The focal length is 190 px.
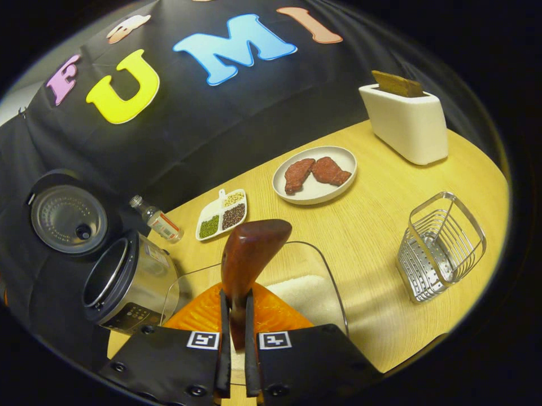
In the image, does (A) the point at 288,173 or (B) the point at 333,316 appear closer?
(B) the point at 333,316

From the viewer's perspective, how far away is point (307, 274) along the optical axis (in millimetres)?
256

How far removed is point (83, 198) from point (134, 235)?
156 millimetres

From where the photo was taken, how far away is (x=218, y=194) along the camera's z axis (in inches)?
24.45

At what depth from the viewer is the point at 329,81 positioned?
485 mm

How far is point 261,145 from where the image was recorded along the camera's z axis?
629mm

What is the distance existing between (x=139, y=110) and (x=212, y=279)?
682 millimetres

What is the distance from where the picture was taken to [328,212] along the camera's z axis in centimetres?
33.5

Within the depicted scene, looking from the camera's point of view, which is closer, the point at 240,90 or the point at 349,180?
the point at 349,180

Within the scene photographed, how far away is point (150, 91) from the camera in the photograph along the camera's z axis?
41.8cm

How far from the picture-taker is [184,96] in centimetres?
47.2

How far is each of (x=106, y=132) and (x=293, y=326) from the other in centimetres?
85.3

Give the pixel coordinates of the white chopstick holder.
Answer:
(403, 121)

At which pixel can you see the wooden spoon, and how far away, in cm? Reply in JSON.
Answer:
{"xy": [248, 259], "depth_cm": 8.6}

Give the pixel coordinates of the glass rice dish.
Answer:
(310, 287)

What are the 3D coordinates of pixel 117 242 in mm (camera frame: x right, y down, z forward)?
(-325, 97, 278)

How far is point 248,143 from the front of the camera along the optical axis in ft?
2.031

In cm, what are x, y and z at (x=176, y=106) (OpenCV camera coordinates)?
(-31.0, -39.5, 48.9)

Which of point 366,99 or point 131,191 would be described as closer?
point 366,99

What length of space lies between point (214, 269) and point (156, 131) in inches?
23.16
